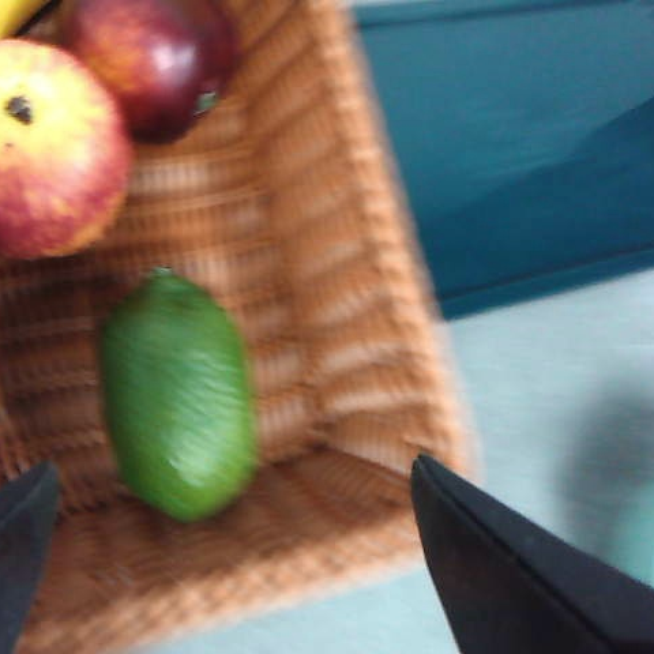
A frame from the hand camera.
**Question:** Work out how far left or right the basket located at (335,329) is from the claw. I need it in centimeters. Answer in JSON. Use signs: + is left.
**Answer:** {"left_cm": -3.9}

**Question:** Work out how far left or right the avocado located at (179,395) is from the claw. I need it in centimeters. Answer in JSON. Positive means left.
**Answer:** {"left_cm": 2.0}

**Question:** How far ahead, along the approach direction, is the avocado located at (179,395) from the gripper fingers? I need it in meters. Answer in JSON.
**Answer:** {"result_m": 0.075}

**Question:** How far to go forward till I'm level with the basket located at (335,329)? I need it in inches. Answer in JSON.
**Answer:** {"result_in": 5.1}

